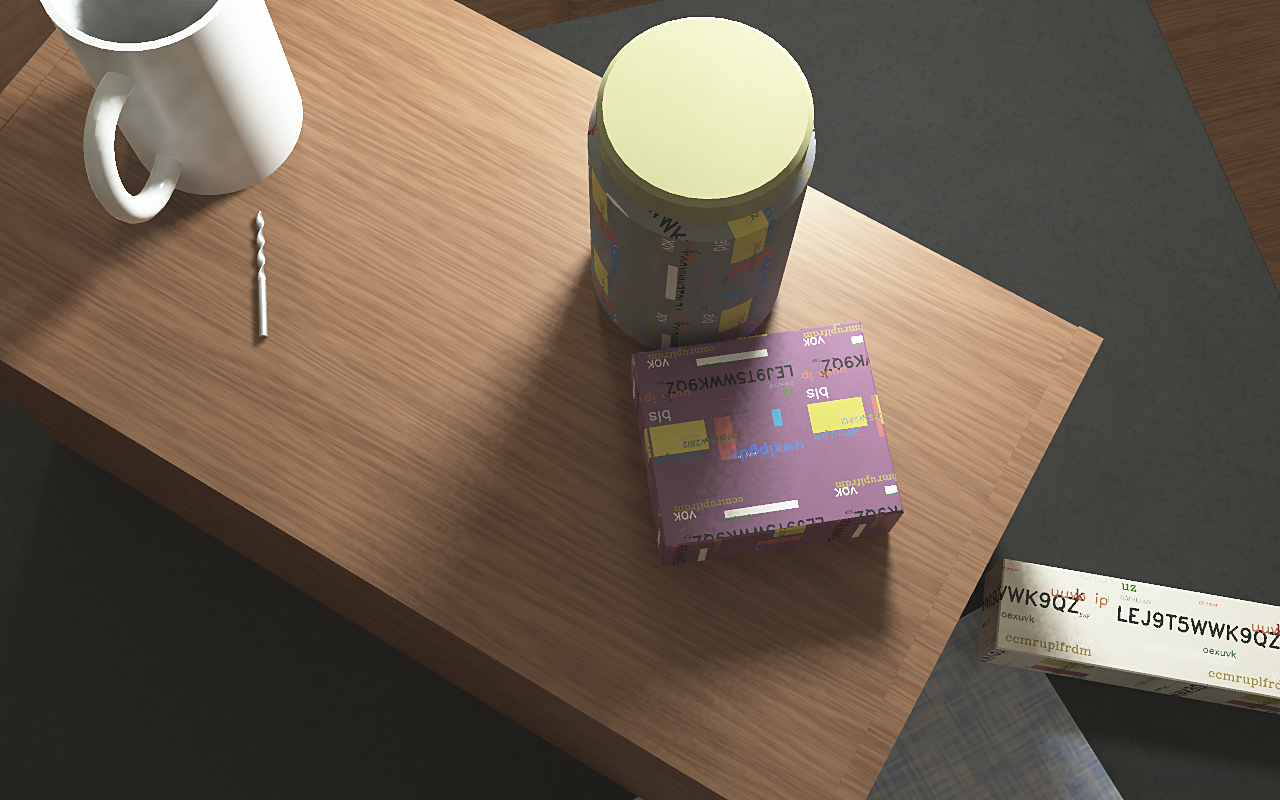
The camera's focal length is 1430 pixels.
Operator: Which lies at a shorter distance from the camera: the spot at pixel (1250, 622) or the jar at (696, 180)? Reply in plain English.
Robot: Of the spot at pixel (1250, 622) and the jar at (696, 180), the one in front from the camera's view is the jar at (696, 180).
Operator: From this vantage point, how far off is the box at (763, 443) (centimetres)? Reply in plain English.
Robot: The photo places the box at (763, 443) at a depth of 51.2 centimetres.
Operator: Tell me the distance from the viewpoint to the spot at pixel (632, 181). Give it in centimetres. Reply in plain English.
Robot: The spot at pixel (632, 181) is at a depth of 44.2 centimetres.
